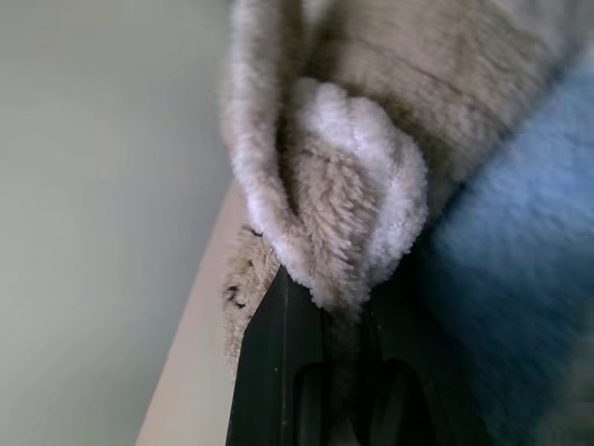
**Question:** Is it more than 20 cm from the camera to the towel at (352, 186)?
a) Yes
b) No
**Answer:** b

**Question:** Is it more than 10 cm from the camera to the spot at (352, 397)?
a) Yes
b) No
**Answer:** b

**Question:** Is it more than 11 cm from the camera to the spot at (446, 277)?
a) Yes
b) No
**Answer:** b

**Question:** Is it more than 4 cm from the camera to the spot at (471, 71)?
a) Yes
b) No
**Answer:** a

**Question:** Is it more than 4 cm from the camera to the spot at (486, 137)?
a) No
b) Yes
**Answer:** b

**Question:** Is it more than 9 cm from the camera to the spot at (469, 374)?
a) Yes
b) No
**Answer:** b

